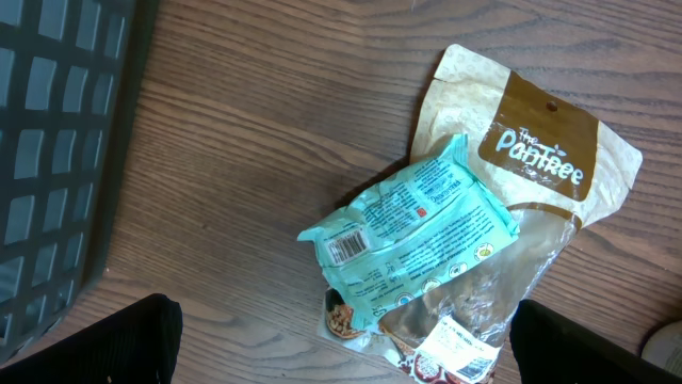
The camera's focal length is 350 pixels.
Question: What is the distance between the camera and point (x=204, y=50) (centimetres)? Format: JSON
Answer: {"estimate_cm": 26}

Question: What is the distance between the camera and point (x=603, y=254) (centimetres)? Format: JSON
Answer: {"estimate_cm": 25}

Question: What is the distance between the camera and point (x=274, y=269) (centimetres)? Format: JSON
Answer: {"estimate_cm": 28}

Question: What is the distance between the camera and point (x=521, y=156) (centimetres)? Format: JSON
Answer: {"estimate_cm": 21}

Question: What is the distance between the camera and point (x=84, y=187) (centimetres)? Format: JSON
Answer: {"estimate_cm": 23}

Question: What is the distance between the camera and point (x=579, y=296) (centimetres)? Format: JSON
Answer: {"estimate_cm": 25}

